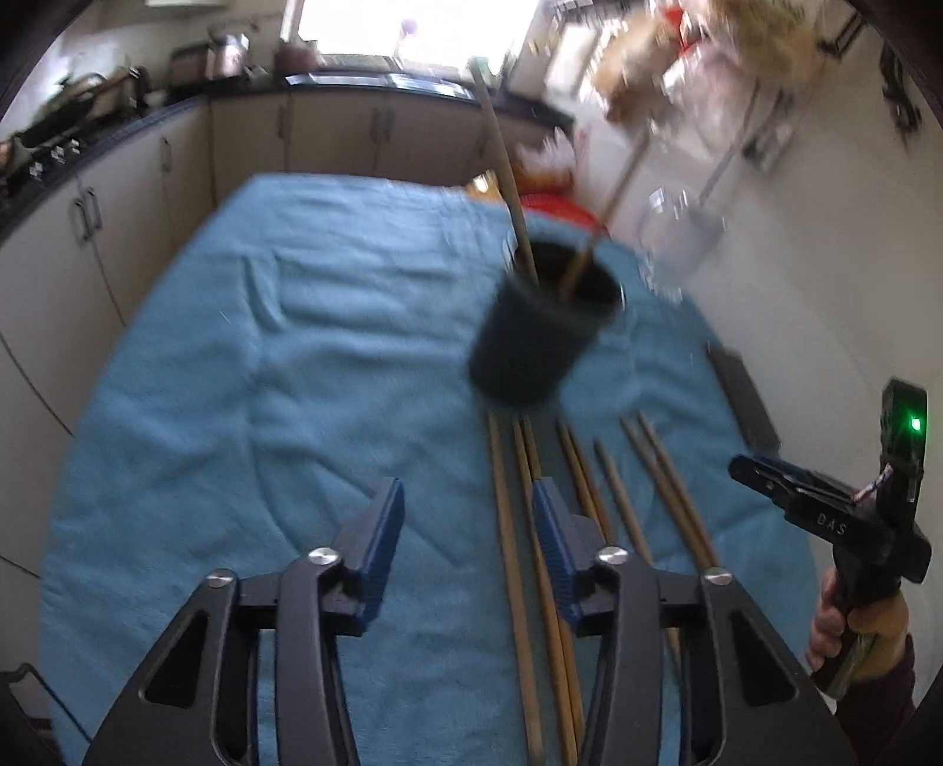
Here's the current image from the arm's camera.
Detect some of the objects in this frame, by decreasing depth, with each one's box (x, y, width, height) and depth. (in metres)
- white kitchen cabinet: [376, 94, 107, 92], 1.118 m
- clear plastic bag: [514, 127, 62, 67], 1.039 m
- white kitchen cabinet: [288, 90, 100, 86], 1.033 m
- white kitchen cabinet: [212, 95, 76, 109], 0.938 m
- black rectangular object: [706, 343, 75, 112], 0.339 m
- wooden chopstick: [637, 412, 83, 155], 0.270 m
- wooden chopstick: [620, 417, 91, 153], 0.243 m
- wooden chopstick: [556, 418, 55, 126], 0.223 m
- wooden chopstick: [594, 440, 87, 238], 0.220 m
- wooden chopstick: [512, 419, 67, 347], 0.166 m

